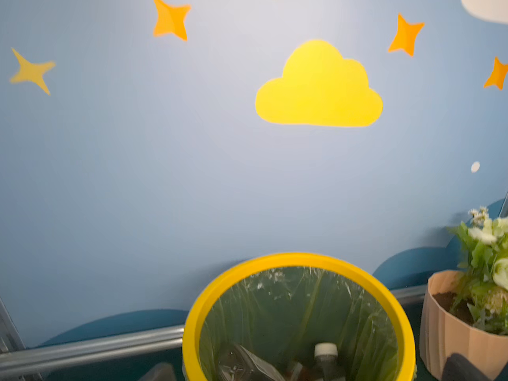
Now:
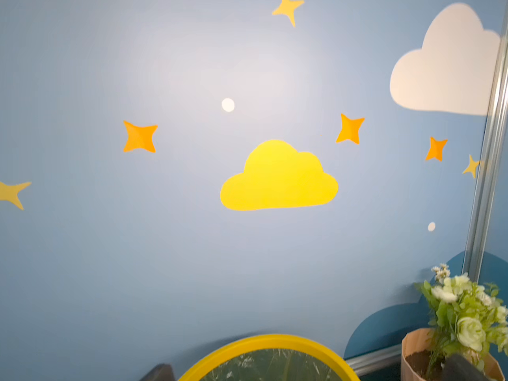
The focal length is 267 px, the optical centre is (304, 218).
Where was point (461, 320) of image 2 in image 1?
[499, 261]
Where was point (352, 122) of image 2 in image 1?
[409, 27]
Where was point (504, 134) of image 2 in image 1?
out of view
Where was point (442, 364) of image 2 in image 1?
[469, 304]
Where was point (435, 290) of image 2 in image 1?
[473, 230]
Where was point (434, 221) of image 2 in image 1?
[479, 161]
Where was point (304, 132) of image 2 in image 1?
[353, 35]
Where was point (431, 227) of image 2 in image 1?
[475, 168]
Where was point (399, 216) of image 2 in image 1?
[442, 151]
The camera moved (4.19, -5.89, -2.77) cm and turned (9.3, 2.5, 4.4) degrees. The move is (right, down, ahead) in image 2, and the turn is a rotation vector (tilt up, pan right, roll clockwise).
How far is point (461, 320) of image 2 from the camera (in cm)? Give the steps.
Match in image 1: (499, 261)
Lens distortion: small, but non-square pixels can throw off triangulation
Depth by eye ≈ 53.5 cm
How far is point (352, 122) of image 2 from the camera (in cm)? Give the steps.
Match in image 1: (409, 27)
Lens distortion: small, but non-square pixels can throw off triangulation
Depth by eye ≈ 55.0 cm
